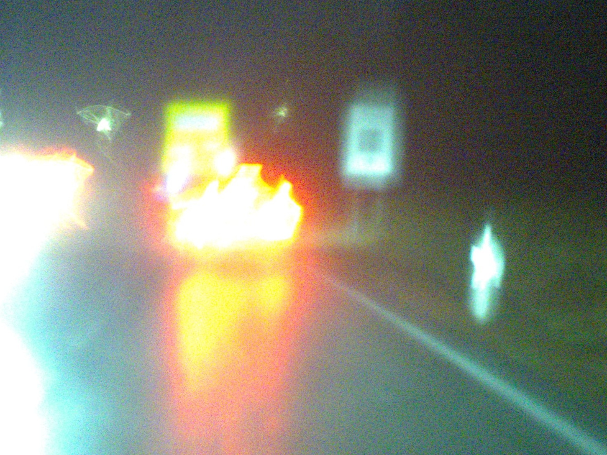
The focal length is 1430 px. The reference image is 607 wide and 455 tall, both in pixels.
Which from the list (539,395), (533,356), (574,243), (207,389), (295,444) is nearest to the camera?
(295,444)

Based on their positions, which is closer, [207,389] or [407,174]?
[207,389]

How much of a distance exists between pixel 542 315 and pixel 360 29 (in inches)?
729

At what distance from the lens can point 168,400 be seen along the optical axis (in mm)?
10497

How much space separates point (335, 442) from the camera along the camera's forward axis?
8563 mm

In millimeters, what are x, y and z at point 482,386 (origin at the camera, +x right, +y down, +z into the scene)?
(1452, 1283, 11657)

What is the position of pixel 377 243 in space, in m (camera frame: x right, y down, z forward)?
(1.85, 0.39, 35.99)

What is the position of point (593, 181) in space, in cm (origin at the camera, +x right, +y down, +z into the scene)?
(603, -94, 2988)

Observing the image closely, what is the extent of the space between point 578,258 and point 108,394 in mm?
16031

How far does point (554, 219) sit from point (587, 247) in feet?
11.9

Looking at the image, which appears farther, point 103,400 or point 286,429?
point 103,400

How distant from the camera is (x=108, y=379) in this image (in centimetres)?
1160

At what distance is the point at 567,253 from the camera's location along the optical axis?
2629cm

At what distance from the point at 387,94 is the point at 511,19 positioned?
363 cm

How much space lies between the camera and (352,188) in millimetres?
36076

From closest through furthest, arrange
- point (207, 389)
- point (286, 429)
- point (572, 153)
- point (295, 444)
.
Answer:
point (295, 444) → point (286, 429) → point (207, 389) → point (572, 153)

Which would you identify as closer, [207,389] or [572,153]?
[207,389]

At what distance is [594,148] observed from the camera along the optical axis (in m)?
30.1

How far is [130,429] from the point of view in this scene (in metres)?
9.18

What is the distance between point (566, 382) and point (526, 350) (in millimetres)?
2116

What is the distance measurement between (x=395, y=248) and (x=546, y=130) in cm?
544

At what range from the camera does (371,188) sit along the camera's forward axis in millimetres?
36025

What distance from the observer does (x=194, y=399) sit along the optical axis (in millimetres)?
10367
